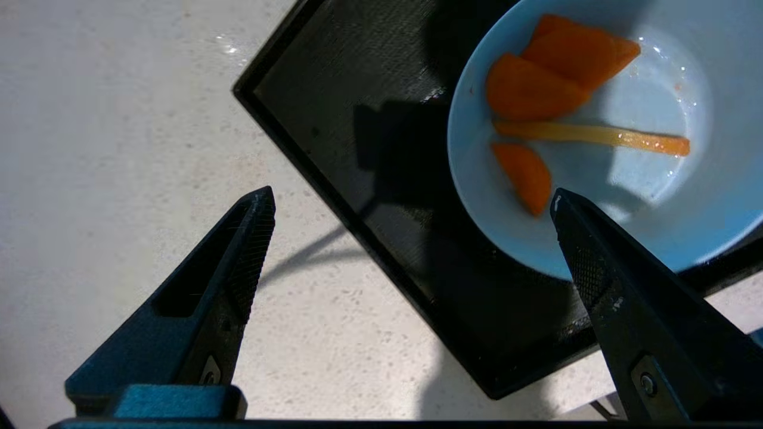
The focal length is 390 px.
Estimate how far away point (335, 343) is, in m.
0.298
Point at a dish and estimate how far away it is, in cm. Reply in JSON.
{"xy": [602, 171], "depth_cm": 19.7}
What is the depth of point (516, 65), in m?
0.177
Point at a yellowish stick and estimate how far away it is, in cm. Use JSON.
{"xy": [555, 131], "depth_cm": 19.5}
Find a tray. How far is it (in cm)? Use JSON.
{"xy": [346, 85], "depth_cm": 24.2}
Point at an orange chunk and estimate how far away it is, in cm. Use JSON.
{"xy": [526, 168], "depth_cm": 19.7}
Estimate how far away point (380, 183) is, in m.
0.252
